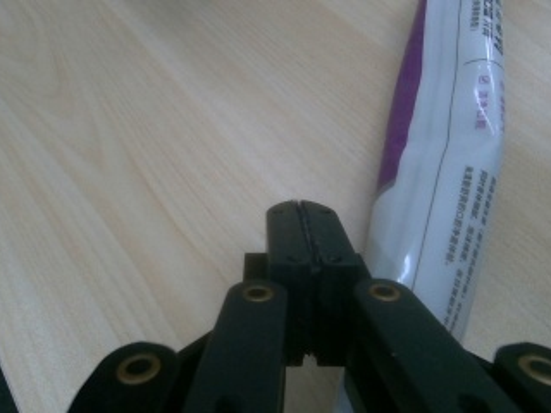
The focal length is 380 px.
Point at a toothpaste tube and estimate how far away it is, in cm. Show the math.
Location: (441, 159)
Opposite edges: (385, 152), (498, 173)
Apparent size = √((498 − 385)² + (173 − 152)²) = 115 px
Real size ≈ 3.5 cm
Distance = focal length × real size ÷ apparent size = 380 × 3.5 ÷ 115 = 11.6 cm
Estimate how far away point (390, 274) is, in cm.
9.8
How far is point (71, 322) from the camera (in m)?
0.128
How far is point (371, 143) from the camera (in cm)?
14.8
